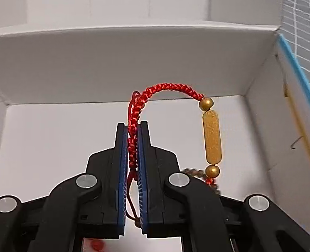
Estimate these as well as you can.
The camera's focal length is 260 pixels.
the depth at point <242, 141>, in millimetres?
312 mm from the camera.

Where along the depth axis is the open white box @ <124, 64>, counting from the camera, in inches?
Roughly 10.3 in from the viewpoint.

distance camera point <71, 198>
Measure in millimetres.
It's roughly 72 mm from the lens.

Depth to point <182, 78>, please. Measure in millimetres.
About 295 mm from the camera.

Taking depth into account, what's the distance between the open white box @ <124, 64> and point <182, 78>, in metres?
Approximately 0.073 m.

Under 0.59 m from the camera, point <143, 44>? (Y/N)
Y

